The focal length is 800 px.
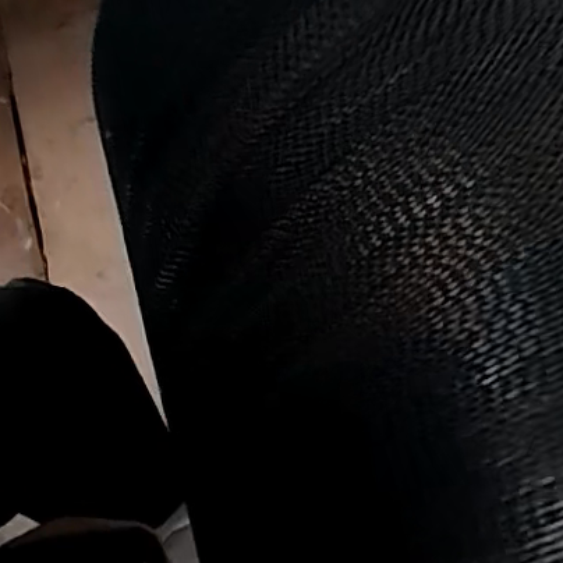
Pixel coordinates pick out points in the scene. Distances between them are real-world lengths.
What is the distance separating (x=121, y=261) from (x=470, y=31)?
78.1 centimetres

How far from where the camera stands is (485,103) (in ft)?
1.18

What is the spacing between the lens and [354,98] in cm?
39.9

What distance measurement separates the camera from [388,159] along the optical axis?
0.38m

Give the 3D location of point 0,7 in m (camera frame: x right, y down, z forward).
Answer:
(-0.461, -0.450, 1.277)

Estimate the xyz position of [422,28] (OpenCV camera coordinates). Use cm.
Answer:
(6.4, -11.7, 38.6)

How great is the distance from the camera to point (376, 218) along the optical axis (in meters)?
0.38

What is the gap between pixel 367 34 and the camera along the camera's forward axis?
1.333 feet

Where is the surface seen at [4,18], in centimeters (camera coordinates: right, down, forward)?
(-45.3, -43.0, 127.4)

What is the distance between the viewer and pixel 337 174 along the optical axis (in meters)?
0.40

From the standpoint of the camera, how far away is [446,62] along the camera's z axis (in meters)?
0.38

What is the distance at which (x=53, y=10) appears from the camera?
1.29 metres

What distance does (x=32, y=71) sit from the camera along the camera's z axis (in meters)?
1.36

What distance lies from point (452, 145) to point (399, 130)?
2.9 centimetres
